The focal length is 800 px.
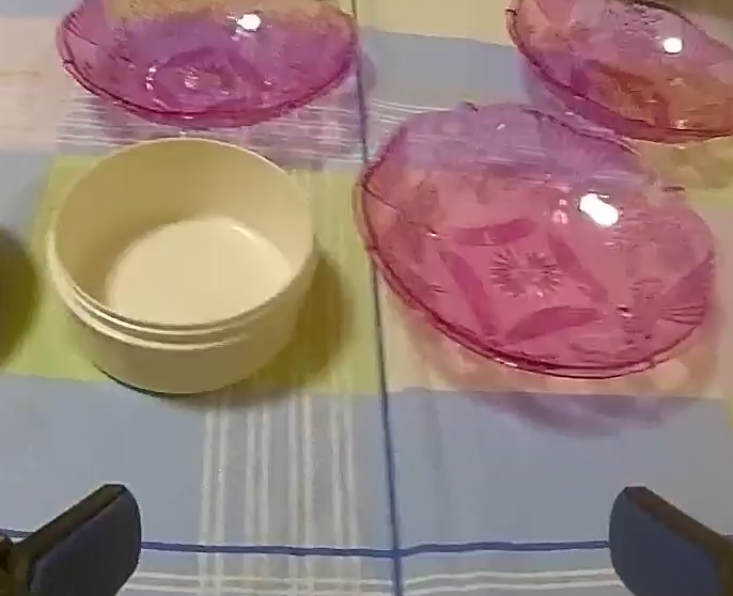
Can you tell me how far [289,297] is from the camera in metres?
0.33

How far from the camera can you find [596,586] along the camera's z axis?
0.30 meters

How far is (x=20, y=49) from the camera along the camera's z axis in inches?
18.88

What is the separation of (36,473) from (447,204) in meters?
0.24

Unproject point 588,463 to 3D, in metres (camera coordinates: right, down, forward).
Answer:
(0.096, 0.072, 0.335)

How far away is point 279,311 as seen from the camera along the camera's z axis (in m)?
0.32

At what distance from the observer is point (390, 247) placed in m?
0.37

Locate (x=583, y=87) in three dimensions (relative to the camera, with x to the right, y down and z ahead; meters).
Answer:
(0.148, -0.145, 0.522)

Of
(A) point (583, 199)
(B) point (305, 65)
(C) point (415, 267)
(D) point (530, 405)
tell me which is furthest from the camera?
(B) point (305, 65)

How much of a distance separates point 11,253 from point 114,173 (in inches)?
2.74

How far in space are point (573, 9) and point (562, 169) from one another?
0.19 m

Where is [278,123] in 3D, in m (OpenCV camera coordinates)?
(-0.052, -0.103, 0.464)

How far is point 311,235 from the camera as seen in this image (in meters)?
0.34

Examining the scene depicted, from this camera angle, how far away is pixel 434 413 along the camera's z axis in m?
0.34

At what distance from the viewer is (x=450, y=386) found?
354 mm

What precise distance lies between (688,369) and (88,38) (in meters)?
0.39

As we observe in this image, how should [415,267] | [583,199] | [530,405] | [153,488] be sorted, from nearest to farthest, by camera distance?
[153,488] < [530,405] < [415,267] < [583,199]

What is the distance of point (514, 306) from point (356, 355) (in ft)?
0.28

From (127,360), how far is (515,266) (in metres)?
0.20

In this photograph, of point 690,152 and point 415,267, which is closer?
point 415,267

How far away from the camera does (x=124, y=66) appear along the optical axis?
0.47 m

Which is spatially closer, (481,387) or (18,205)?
(481,387)

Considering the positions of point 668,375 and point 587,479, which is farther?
point 668,375
